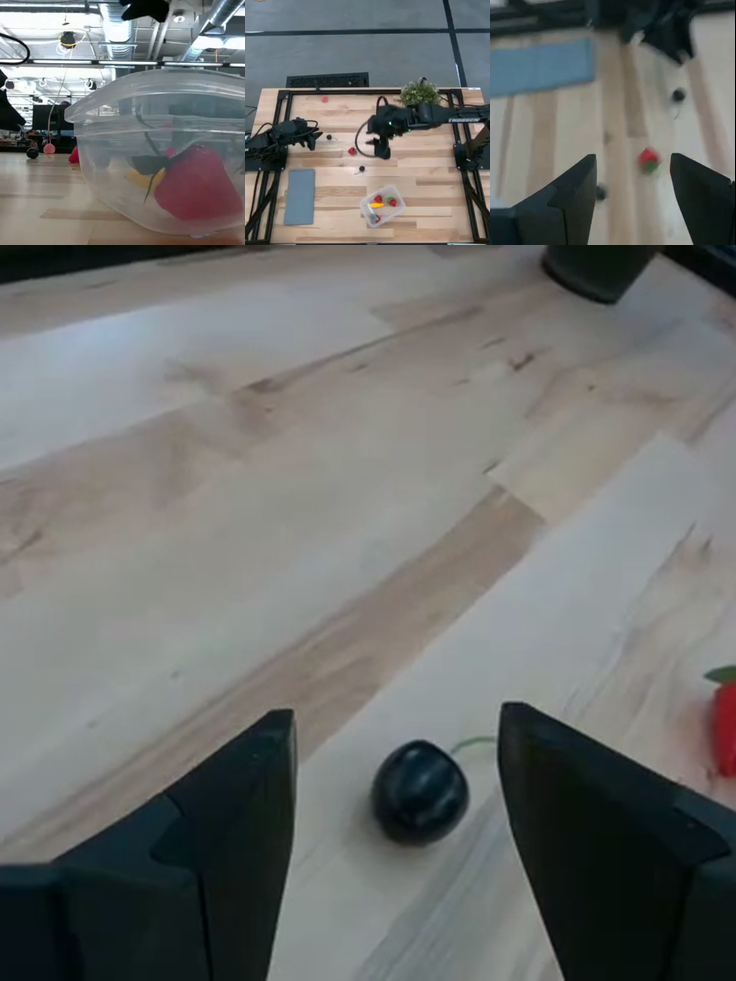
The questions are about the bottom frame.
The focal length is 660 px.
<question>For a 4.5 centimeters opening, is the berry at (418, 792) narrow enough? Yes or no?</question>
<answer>yes</answer>
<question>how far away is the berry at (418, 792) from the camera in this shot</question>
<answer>17 centimeters</answer>
